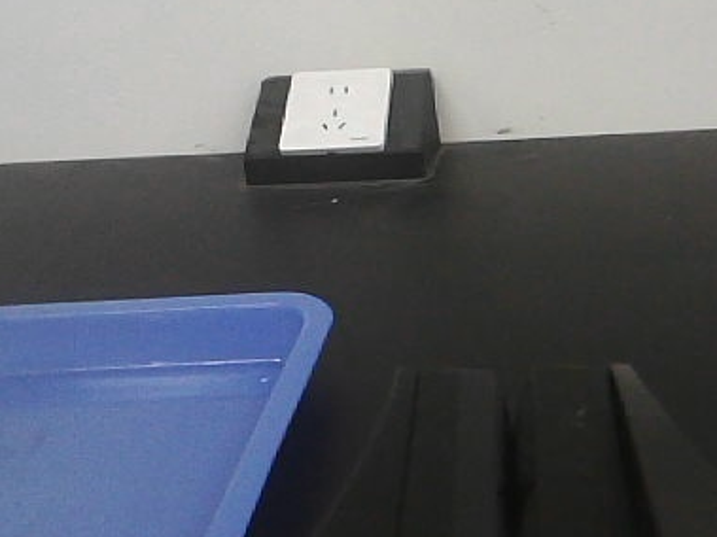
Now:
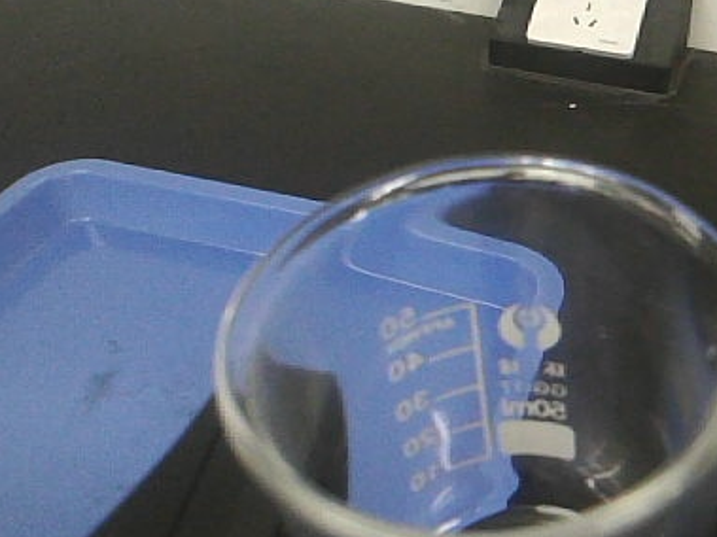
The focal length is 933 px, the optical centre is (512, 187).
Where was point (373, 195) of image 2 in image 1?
moved
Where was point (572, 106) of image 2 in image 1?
[334, 201]
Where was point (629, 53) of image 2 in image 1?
[380, 145]
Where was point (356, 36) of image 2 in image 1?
[105, 188]
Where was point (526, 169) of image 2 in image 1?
moved
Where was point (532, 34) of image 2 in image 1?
[284, 146]
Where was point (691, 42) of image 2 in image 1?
[442, 137]
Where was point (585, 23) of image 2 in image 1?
[334, 127]
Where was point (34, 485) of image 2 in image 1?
out of view
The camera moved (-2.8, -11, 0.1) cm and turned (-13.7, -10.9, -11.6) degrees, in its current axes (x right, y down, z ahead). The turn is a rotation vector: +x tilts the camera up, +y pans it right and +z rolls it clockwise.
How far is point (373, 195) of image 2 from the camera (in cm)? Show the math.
In image 1: it moved, so can't triangulate
Estimated depth ≈ 12.1 cm
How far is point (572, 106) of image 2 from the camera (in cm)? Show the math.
In image 1: (334, 201)
Lens distortion: small
Without the rotation = (334, 201) rotated by (13.7, 10.9, 11.6) degrees = (534, -42)
Disparity in y = -42 - 106 = -148 px
Pixels from centre = -42 - 187 = -229 px
Depth = (focal length * move down - pixels from centre * move ahead) / disparity = (933 * (-11) - (-229) * 0.1) / (-148) = (-10263 - (-22.9)) / (-148) = -10240.1 / (-148) = 69.2 cm
